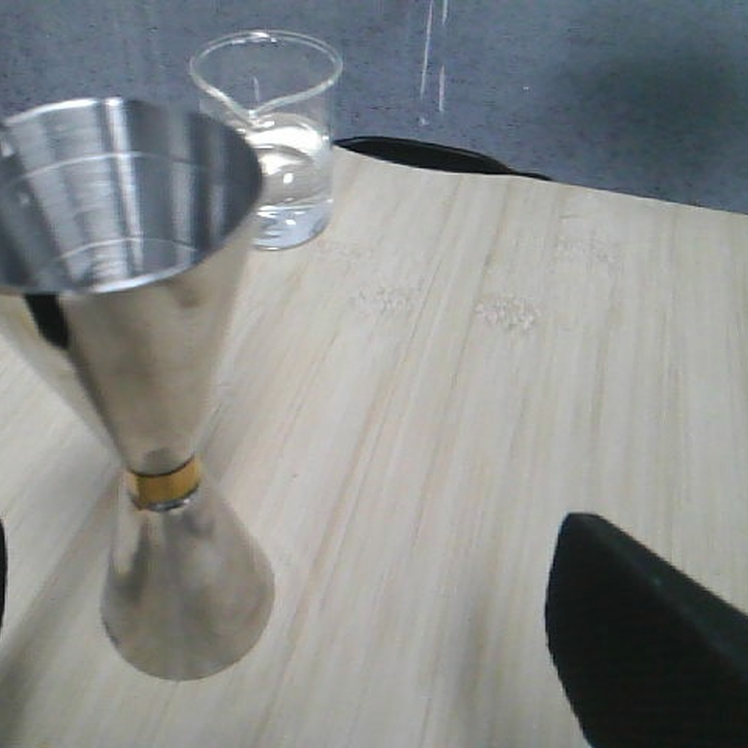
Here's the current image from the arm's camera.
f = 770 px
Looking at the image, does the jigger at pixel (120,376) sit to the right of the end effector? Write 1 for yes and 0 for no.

0

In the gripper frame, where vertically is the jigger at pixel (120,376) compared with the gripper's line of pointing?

30 mm up

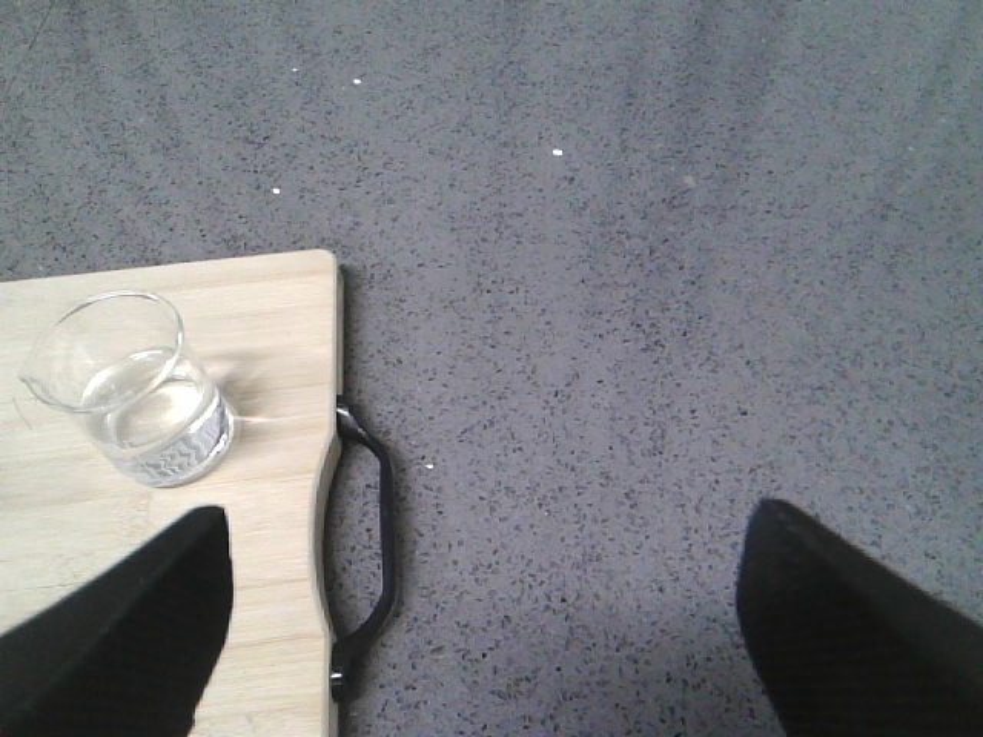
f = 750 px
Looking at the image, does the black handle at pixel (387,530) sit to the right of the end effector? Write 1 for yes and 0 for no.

0

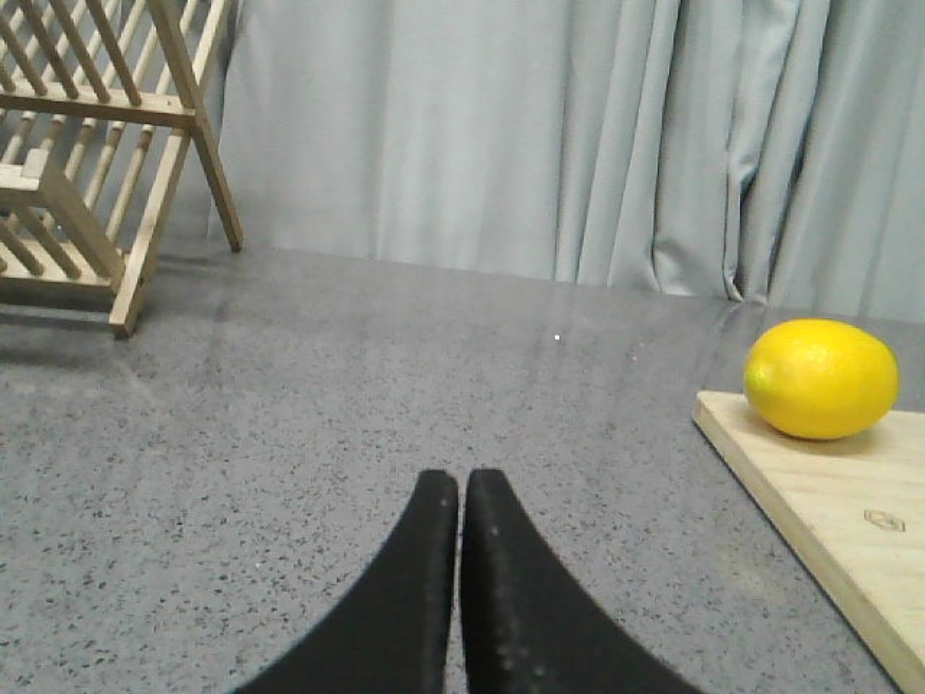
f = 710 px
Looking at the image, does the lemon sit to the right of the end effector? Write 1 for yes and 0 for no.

1

